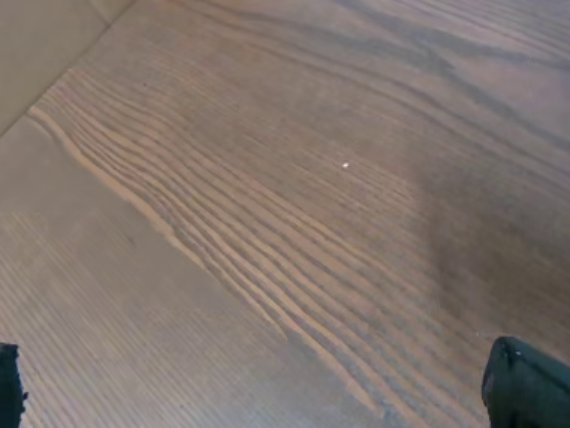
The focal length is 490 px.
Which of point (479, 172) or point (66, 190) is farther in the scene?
point (66, 190)

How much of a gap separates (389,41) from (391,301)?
23.0 centimetres

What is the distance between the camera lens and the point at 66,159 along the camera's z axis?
1.489 feet

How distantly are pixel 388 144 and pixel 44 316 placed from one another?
0.311 m

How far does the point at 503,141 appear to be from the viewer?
0.365 metres

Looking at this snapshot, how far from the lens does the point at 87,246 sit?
40.5cm

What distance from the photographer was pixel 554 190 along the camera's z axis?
1.121 feet

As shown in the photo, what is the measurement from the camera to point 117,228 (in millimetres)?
406

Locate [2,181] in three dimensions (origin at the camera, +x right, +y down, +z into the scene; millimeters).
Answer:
(-284, -32, 461)

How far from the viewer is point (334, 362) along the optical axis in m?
0.325

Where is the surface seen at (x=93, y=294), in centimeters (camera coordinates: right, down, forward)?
(-15.6, 6.5, 38.5)

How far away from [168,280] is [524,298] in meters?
0.247

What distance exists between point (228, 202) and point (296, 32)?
0.184 metres

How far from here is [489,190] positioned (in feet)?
1.152

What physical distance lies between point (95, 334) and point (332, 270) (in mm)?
190

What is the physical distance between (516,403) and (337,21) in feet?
1.367

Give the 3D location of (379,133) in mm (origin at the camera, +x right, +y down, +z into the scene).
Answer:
(73, -63, 389)

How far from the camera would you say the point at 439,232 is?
0.346 meters

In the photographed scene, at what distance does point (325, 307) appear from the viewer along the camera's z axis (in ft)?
1.118

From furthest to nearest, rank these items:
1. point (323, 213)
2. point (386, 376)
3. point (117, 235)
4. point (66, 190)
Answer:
point (66, 190) → point (117, 235) → point (323, 213) → point (386, 376)

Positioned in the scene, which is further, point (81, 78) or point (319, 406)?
point (81, 78)

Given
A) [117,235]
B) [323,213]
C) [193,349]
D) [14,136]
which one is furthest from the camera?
[14,136]

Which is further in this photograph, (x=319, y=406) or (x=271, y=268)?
(x=271, y=268)
